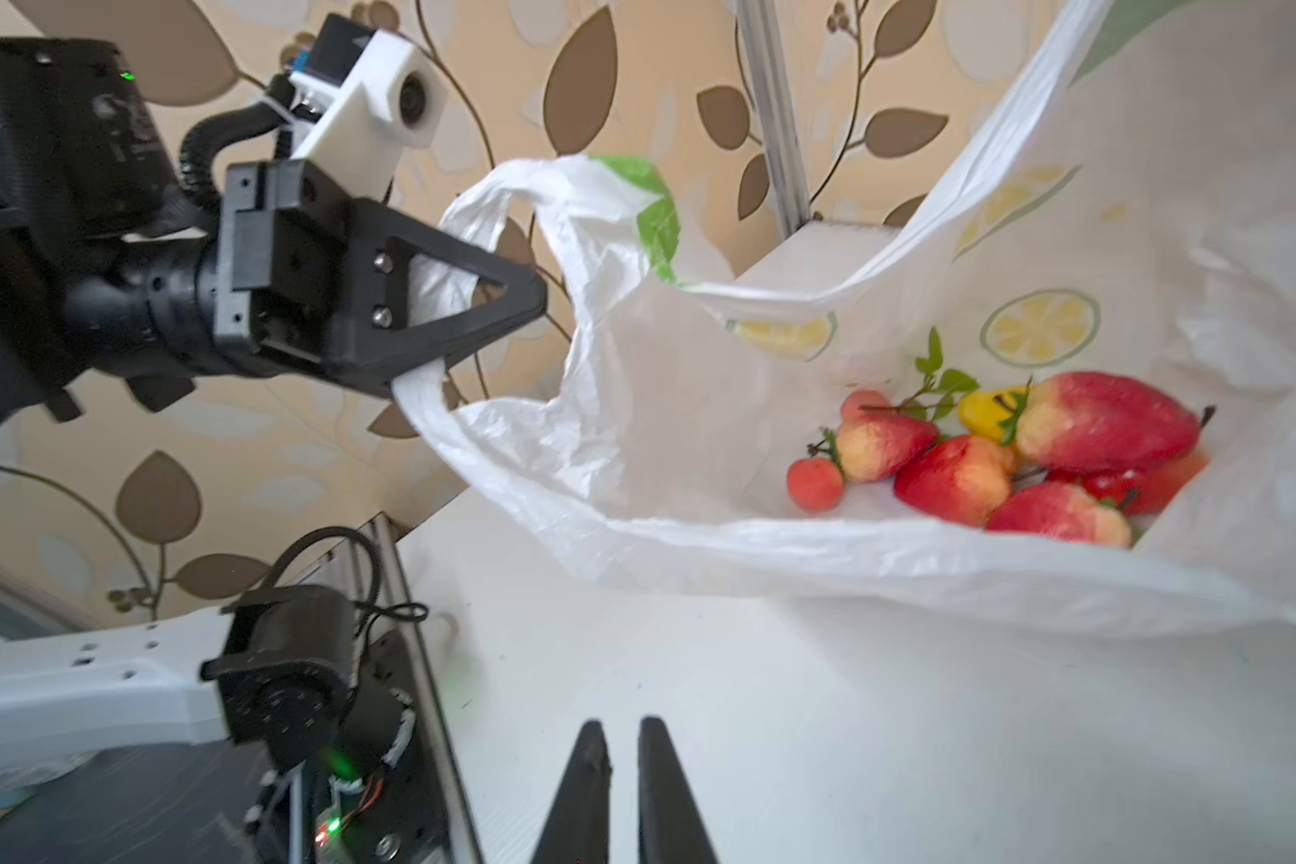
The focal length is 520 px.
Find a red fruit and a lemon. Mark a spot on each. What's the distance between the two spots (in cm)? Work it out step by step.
Red fruit: at (814, 481), depth ≈ 39.4 cm
Lemon: at (1041, 330), depth ≈ 31.4 cm
Gap across the image ≈ 14.0 cm
Depth gap = 39.4 - 31.4 = 8.0 cm
Distance = √(gap across the image² + depth gap²) = √(14.0² + 8.0²) = 16.1 cm
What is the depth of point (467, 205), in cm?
22.1
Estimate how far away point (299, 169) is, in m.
0.182
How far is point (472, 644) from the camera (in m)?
0.458
